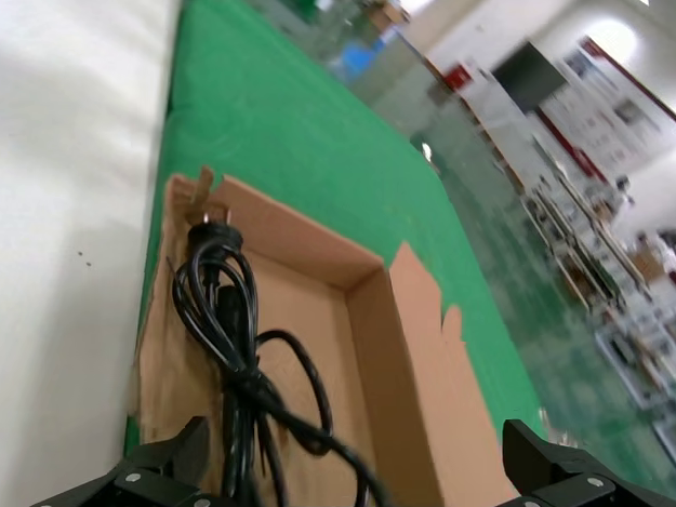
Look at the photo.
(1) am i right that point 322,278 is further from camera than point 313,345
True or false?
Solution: True
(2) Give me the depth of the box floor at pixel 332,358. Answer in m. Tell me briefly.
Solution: 0.36 m, roughly.
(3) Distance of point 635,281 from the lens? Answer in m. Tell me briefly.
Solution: Estimated at 4.86 m.
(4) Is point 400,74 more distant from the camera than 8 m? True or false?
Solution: False
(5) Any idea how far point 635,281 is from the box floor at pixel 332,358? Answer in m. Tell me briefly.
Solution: My estimate is 5.70 m.
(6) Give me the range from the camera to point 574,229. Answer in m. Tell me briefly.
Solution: 5.57 m or so.
